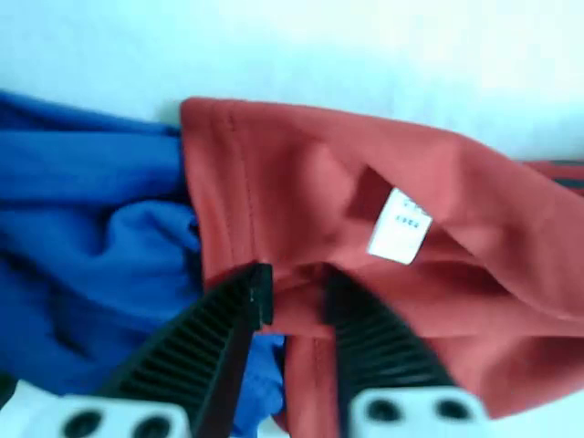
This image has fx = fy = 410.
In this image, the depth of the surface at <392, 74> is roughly 4.6 in.
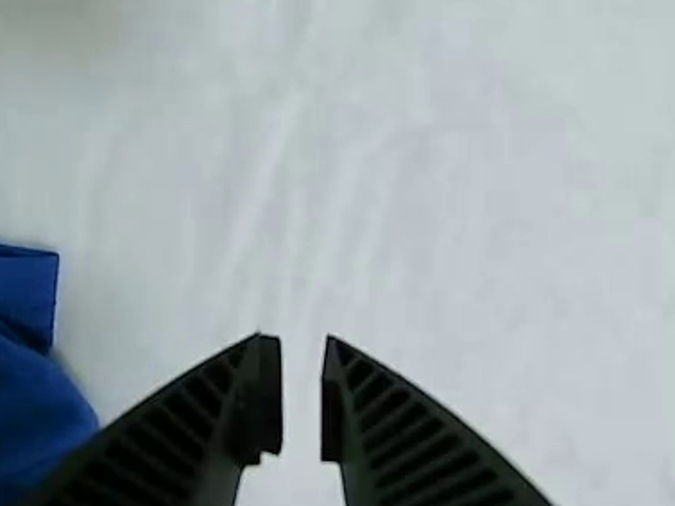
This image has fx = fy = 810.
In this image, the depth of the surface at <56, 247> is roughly 7.2 in.
